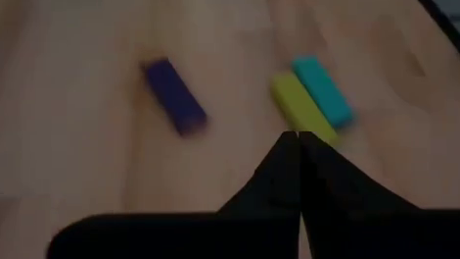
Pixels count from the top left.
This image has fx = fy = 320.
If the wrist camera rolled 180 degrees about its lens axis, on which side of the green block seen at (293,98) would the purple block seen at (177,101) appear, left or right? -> right
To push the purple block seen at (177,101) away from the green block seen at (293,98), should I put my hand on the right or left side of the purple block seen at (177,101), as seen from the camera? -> right
